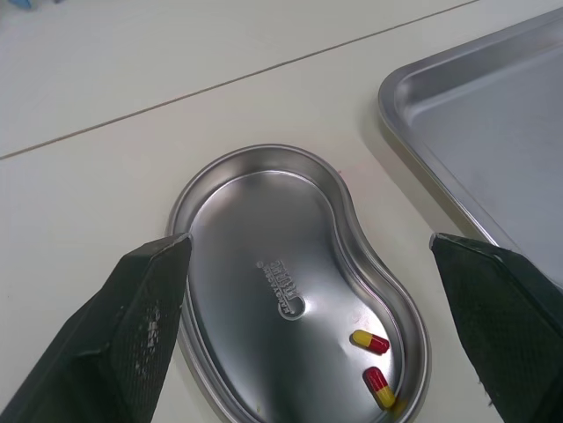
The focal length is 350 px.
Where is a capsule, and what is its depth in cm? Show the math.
Location: (366, 339)
Edges: (352, 334), (388, 349)
Span in pixels = sqrt((388 - 352)^2 + (349 - 334)^2) = 39 px
Actual span: about 1.9 cm
Depth = focal length * actual span / span in pixels = 350 * 1.9 / 39 = 17.1 cm
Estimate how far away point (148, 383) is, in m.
0.07
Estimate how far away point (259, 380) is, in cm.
17.3
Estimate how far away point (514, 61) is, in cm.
30.3
